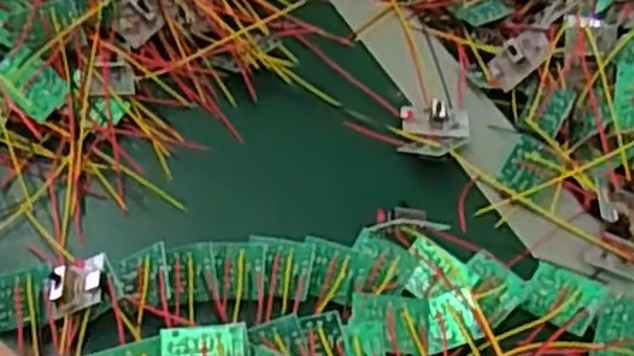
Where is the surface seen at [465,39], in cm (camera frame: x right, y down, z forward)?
(8.9, -8.3, 50.7)

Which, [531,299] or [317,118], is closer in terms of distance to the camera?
[531,299]

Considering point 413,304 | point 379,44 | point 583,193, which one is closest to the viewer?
point 413,304

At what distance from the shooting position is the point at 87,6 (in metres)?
0.449

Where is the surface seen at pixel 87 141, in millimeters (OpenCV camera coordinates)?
(-120, -19, 437)

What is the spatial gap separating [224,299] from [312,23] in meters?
0.192

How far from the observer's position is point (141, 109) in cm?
45.4

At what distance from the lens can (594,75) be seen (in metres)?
0.456

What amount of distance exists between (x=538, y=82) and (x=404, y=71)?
7.6cm

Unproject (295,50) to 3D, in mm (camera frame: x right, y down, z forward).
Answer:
(-12, -73, 481)

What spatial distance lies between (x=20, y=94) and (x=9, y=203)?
57mm

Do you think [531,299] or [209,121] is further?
[209,121]

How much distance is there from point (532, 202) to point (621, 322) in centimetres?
7.5

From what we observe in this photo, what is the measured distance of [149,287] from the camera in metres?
0.370

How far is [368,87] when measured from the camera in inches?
18.92

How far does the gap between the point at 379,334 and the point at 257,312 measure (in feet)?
0.188

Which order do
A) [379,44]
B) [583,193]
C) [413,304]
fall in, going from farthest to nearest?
[379,44] > [583,193] > [413,304]

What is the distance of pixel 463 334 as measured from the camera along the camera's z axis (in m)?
0.377

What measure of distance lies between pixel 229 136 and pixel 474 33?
0.164 meters

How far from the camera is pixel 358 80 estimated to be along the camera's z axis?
1.588ft

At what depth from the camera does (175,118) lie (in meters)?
0.460

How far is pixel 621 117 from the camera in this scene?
43.5cm
